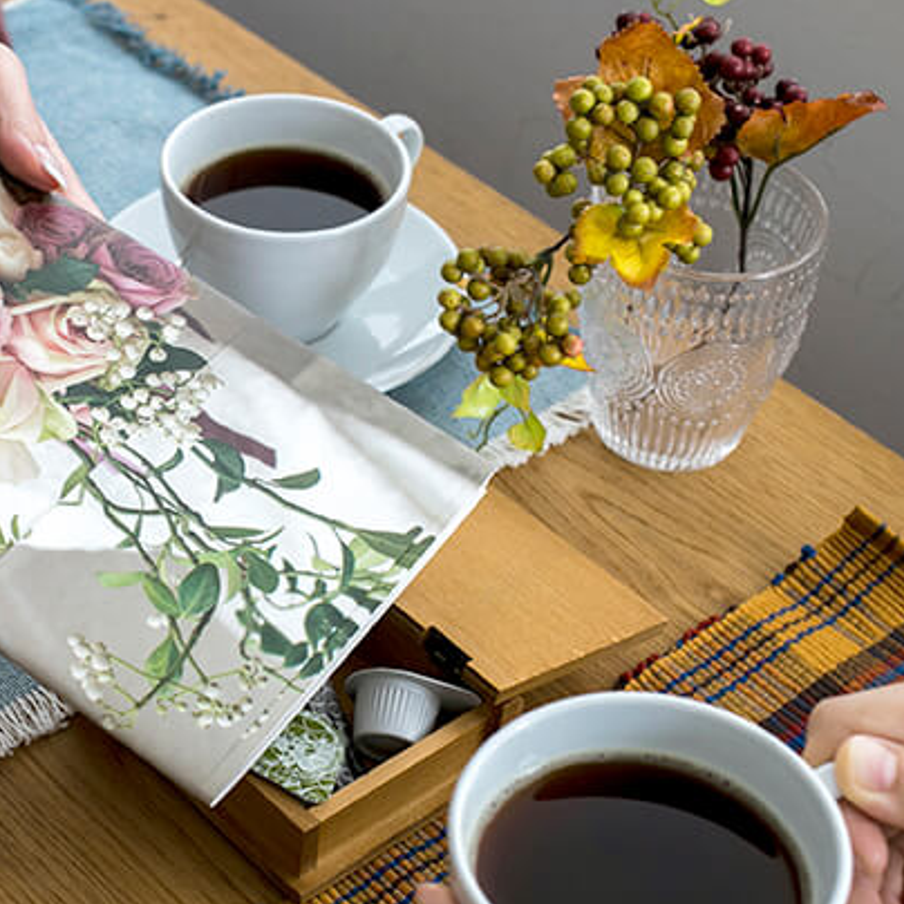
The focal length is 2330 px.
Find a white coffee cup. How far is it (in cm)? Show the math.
Location: (699, 755)
Edge pixels: (448, 835), (846, 862)
Span in the image = sqrt((846 - 448)^2 + (862 - 835)^2) = 399 px
Actual span: about 10.1 cm
Depth = focal length * actual span / span in the image = 2330 * 10.1 / 399 = 59.0 cm
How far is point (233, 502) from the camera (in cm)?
68.7
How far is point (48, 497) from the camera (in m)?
0.688
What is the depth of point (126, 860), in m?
0.723
